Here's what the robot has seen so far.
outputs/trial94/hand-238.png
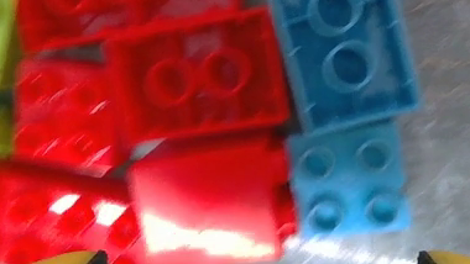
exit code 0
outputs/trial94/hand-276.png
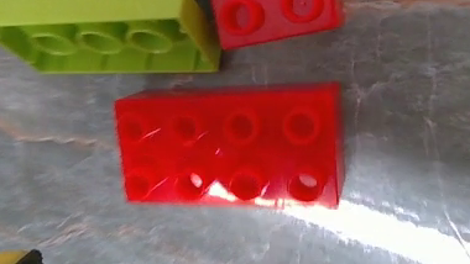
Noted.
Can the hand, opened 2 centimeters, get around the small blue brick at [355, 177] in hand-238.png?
No
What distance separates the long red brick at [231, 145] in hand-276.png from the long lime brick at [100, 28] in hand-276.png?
Best guess: 4.8 centimeters.
